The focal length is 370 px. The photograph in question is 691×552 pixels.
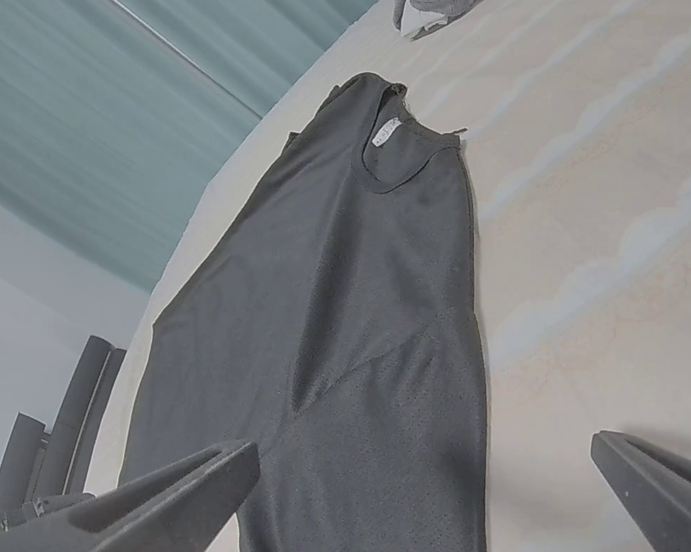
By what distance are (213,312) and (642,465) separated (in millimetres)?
451

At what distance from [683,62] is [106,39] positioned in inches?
81.62

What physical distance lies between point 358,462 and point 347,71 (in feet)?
2.284

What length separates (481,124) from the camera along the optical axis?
22.1cm

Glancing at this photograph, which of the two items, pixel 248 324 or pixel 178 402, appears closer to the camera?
pixel 248 324

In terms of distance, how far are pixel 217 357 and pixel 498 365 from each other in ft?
0.982

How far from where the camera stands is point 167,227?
7.180ft

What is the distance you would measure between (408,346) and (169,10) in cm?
184.6

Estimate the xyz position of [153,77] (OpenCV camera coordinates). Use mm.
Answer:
(-944, -914, 1543)

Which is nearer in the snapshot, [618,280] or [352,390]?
[618,280]

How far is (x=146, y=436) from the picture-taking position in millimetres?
442

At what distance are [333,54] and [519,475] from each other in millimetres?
1118

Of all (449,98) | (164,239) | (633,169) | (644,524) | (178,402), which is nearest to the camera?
(644,524)

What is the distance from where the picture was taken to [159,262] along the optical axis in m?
2.417

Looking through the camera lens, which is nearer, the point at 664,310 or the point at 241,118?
the point at 664,310

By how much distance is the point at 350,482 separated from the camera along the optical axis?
0.149m

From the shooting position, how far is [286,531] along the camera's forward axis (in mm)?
165

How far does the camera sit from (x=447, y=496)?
0.374 ft

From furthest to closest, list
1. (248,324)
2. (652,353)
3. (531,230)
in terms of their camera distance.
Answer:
(248,324) → (531,230) → (652,353)

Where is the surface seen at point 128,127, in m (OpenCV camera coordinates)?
(-1.150, -0.743, 1.717)

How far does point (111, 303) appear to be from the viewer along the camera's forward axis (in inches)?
92.96

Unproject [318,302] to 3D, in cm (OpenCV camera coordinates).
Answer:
(-1.8, 1.8, 24.9)

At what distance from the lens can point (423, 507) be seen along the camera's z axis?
0.392 feet
